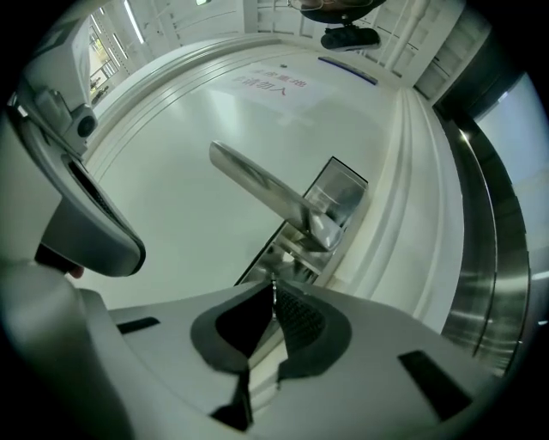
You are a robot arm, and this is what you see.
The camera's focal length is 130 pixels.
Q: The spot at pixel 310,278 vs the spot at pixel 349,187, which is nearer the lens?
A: The spot at pixel 310,278.
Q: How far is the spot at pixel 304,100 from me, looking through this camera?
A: Around 21 cm.
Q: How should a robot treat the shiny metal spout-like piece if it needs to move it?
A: Grip it gently and swing it slowly, without forcing it, since it seems to be fixed in place.
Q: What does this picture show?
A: A fisheye view past a grey gripper with black fingertips shows a shiny metal faucet-like fixture over a rectangular metal basin set in a white surface.
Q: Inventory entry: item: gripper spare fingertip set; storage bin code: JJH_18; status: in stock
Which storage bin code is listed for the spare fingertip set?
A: JJH_18
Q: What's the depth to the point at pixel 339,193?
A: Around 15 cm.
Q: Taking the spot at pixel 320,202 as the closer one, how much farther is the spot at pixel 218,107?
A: Around 5 cm.
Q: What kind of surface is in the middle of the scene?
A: It is a smooth, glossy white surface with raised edges.
